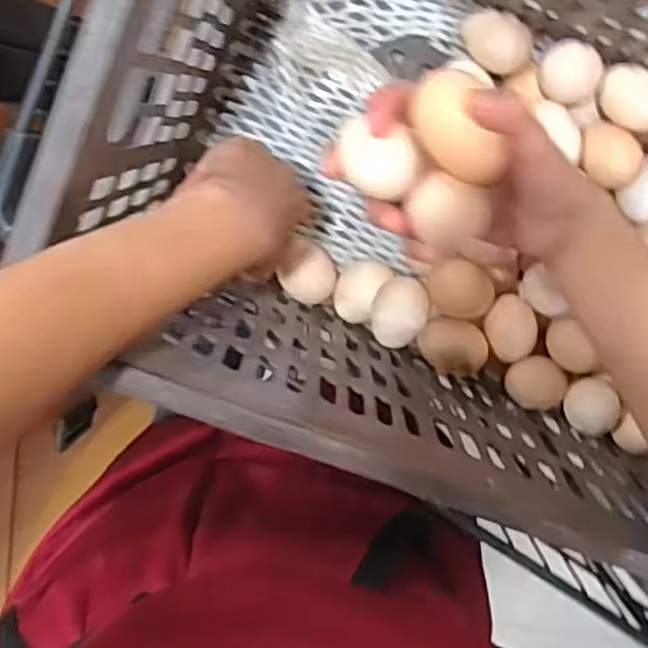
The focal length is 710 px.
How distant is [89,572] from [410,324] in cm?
25.1

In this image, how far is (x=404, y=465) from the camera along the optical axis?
384 millimetres

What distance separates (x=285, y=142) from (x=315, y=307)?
0.135m

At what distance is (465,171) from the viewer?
1.112 ft

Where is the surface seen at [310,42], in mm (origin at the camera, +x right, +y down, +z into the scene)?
(-8, -211, 518)

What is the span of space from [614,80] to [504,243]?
0.187 metres

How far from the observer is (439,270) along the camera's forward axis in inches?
20.30

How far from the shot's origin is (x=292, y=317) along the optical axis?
529 mm

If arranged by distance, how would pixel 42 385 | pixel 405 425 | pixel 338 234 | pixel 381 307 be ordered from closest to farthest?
pixel 42 385 → pixel 405 425 → pixel 381 307 → pixel 338 234

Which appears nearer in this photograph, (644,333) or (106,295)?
(106,295)

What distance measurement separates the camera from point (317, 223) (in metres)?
0.577

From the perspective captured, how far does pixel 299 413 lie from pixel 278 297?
7.53 inches

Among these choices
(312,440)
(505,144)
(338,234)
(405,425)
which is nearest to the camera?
(505,144)

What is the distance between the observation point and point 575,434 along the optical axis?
540 mm

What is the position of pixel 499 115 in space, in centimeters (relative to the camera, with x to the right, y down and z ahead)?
(8.2, -9.7, 31.5)

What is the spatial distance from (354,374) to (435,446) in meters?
0.078

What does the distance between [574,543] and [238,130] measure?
379 mm

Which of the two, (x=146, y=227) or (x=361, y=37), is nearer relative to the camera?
(x=146, y=227)

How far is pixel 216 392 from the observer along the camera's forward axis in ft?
1.240

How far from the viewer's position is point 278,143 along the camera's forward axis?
0.557 meters

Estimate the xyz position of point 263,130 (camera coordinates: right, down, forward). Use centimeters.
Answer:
(-4.5, -15.3, 55.5)

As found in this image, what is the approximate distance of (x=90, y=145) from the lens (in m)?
0.343

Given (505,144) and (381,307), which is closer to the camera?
(505,144)
